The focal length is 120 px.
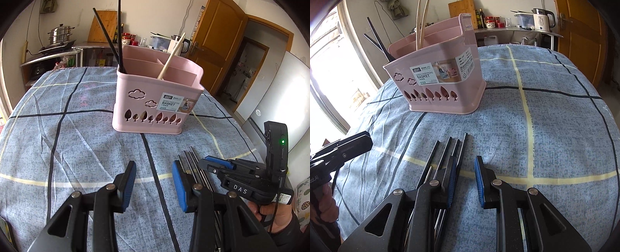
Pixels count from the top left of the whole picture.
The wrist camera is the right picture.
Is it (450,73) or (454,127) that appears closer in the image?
(450,73)

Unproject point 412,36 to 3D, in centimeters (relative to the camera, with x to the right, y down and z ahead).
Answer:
(-10.5, -19.1, 17.1)

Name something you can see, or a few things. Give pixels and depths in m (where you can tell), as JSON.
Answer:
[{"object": "kettle", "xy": [541, 19]}, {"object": "table", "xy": [552, 126], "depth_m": 0.125}]

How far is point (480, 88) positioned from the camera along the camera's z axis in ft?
0.627

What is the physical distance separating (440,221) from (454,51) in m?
0.181

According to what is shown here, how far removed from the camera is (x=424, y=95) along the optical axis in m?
0.184

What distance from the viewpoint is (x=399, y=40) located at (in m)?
0.161

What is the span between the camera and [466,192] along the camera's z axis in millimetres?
110

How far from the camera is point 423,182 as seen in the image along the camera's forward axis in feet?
0.416

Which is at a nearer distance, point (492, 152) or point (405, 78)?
point (492, 152)

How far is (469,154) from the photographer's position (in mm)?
135

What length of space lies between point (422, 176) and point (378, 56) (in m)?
1.490

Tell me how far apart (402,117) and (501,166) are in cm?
19.9

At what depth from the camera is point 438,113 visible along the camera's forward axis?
199mm

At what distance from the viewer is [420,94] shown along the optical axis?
18.4 cm

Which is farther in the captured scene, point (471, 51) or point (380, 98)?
point (380, 98)

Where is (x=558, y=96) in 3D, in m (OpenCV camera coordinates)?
(0.162, -0.058, 0.153)

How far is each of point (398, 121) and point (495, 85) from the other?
0.201 meters
